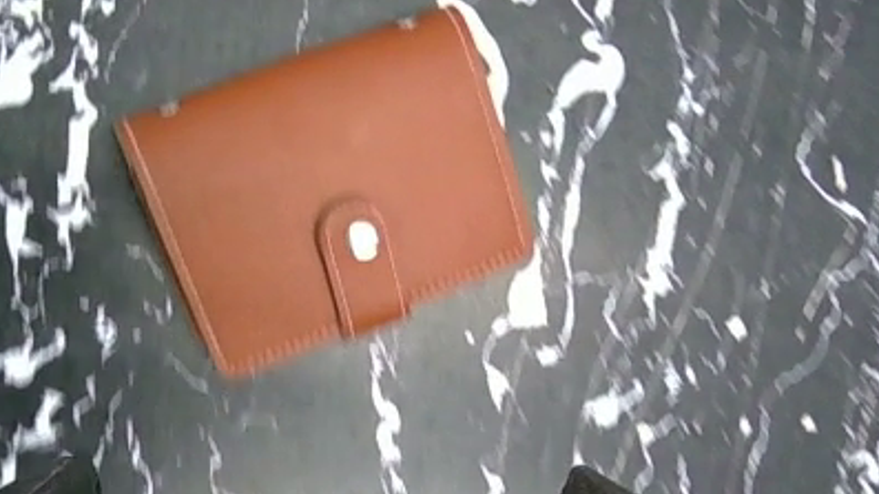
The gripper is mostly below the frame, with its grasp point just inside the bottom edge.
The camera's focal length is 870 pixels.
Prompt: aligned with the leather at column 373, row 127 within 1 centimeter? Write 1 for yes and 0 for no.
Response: 0

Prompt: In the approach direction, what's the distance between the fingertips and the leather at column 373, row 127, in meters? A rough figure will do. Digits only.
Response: 0.13

